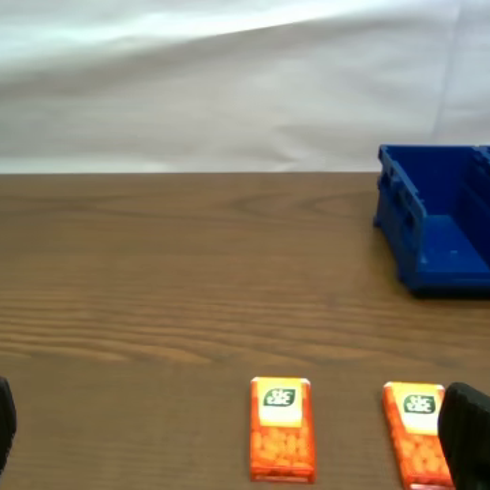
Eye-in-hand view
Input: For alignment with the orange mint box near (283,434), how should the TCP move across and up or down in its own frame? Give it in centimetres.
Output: right: 3.1 cm and down: 13.9 cm
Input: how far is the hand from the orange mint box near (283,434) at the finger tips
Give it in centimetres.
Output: roughly 18.1 cm
